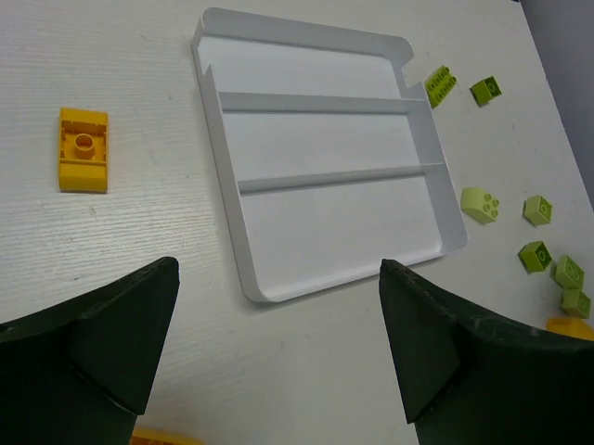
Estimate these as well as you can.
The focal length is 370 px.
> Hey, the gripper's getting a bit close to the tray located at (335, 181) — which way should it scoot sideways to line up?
right
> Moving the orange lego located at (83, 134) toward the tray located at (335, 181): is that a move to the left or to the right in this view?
right
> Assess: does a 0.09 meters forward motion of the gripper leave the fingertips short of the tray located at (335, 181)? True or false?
True.
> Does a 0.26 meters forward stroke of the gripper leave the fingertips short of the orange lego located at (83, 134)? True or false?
False.
